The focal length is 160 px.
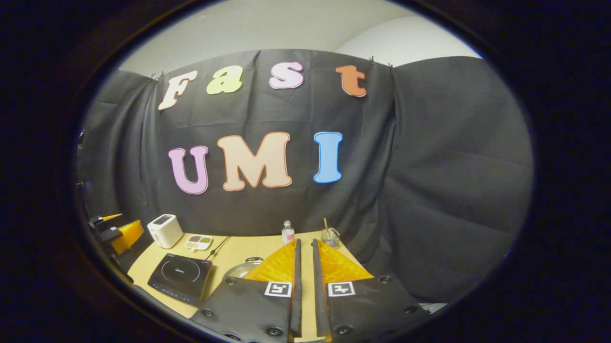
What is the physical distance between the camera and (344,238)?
3.382ft

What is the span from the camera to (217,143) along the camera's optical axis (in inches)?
28.49

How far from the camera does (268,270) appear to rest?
0.283ft

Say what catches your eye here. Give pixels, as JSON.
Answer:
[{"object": "cooktop", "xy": [181, 276]}]

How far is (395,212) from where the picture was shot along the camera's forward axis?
0.844m

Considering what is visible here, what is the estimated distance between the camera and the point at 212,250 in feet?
2.032

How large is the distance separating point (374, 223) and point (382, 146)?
0.647 m

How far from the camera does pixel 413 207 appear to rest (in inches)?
27.82

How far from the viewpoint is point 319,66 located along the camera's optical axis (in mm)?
734

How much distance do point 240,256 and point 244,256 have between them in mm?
24

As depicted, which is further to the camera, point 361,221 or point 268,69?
point 361,221

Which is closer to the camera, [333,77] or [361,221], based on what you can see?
[333,77]

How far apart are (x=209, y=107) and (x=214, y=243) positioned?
0.915 meters

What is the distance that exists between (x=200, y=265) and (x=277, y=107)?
3.227 feet

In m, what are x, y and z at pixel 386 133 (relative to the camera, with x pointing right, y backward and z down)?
(0.531, -0.888, -0.315)

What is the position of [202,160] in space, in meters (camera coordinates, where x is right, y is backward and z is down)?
(-0.590, -0.727, -0.094)

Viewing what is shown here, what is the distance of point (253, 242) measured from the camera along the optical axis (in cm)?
79.3
